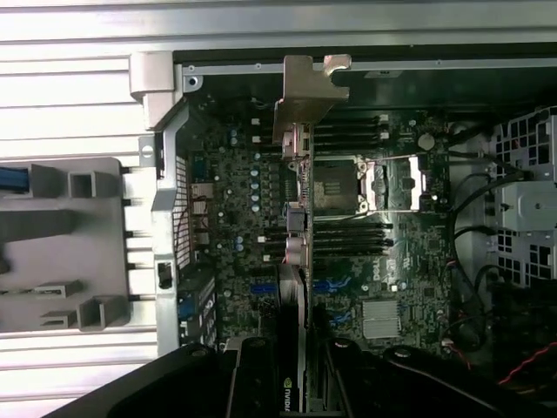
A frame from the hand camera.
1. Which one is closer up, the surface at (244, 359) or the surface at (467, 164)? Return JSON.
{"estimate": "surface at (244, 359)"}
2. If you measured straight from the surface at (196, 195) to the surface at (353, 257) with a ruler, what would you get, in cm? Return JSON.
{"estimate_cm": 19.6}
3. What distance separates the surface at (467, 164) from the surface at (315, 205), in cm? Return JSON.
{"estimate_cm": 19.8}
